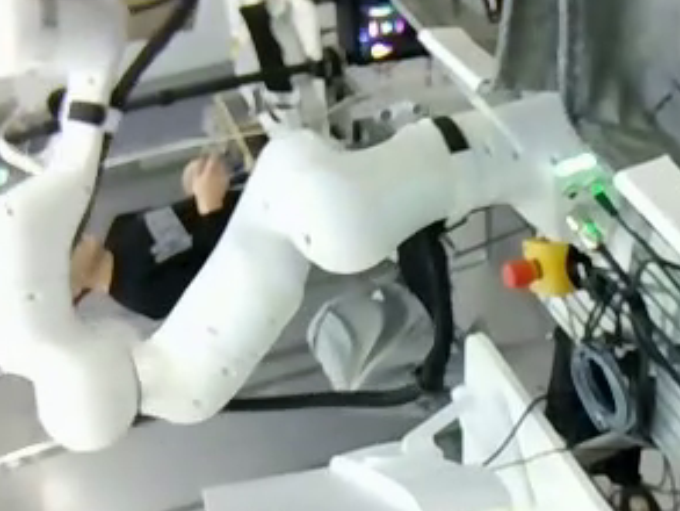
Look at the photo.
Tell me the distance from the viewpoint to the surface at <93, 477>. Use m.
3.514
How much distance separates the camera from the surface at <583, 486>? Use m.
1.031
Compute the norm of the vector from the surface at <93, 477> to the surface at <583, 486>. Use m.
2.923
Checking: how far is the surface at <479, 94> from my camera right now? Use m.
0.703
